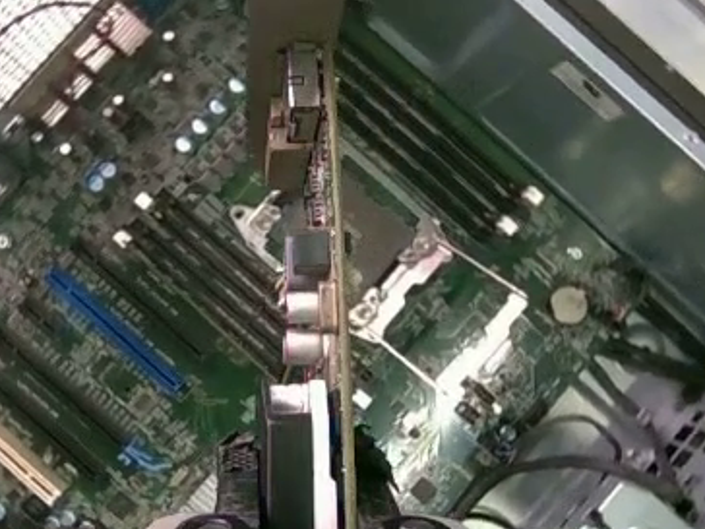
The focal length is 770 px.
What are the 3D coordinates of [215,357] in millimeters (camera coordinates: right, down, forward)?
(-71, 48, 393)

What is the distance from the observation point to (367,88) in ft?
1.317

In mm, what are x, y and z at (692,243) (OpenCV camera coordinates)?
(143, -9, 340)

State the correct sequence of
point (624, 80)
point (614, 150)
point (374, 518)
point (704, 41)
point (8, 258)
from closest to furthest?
point (374, 518), point (624, 80), point (614, 150), point (8, 258), point (704, 41)

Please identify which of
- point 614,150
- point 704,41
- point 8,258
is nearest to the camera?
point 614,150

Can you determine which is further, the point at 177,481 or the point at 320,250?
the point at 177,481

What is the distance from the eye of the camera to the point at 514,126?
1.255 ft

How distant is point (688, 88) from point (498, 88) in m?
0.098

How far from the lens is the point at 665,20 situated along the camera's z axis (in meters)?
0.446

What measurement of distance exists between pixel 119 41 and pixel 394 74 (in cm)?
14.2

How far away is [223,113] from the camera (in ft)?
1.286

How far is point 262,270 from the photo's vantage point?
1.295 ft

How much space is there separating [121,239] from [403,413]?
0.171 metres

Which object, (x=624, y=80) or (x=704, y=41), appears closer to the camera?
(x=624, y=80)

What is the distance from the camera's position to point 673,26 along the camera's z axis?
44.7 centimetres

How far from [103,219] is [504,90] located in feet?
0.682

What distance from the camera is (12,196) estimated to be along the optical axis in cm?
38.1

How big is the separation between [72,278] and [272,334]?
10.8 cm

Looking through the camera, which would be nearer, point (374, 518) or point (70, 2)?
point (374, 518)

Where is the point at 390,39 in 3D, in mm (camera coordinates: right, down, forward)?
(19, -118, 400)

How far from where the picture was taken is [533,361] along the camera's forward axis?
415 millimetres

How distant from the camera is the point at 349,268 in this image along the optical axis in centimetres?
40.1

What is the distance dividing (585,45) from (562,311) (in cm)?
18.0
